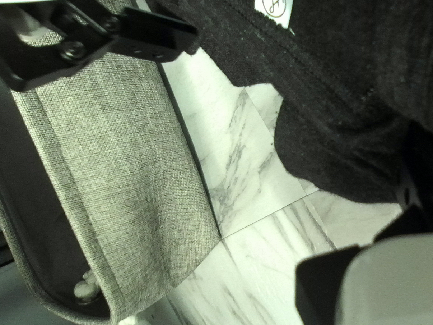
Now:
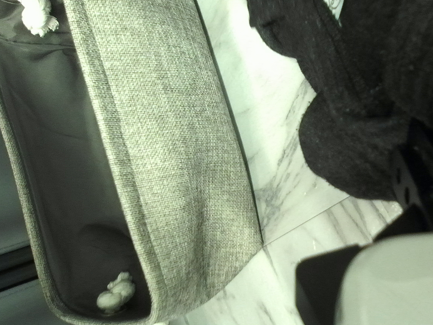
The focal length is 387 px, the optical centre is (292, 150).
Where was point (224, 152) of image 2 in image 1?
[172, 161]
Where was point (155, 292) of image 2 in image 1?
[111, 301]
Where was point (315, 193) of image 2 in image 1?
[261, 197]
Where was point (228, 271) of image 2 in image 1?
[189, 263]
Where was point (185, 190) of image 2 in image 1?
[133, 204]
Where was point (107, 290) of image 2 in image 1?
[83, 280]
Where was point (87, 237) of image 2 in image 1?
[63, 227]
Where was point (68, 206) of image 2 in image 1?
[40, 200]
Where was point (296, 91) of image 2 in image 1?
[236, 101]
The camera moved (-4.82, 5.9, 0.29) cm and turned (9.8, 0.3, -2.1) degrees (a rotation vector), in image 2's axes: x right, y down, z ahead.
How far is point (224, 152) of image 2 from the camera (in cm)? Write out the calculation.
In image 1: (172, 161)
Lens distortion: small
Without the rotation = (172, 161) rotated by (-9.8, -0.3, 2.1) degrees = (166, 224)
Disparity in y = 224 - 152 = 72 px
Pixels from centre = 224 - 150 = 74 px
Depth = (focal length * move down - pixels from centre * move ahead) / disparity = (387 * 5.9 - 74 * 0.29) / 72 = (2283.3 - 21.46) / 72 = 2261.84 / 72 = 31.4 cm
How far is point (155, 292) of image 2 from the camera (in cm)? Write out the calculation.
In image 1: (111, 301)
Lens distortion: small
Without the rotation = (111, 301) rotated by (-9.8, -0.3, 2.1) degrees = (86, 376)
Disparity in y = 376 - 292 = 84 px
Pixels from centre = 376 - 150 = 226 px
Depth = (focal length * move down - pixels from centre * move ahead) / disparity = (387 * 5.9 - 226 * 0.29) / 84 = (2283.3 - 65.54) / 84 = 2217.76 / 84 = 26.4 cm
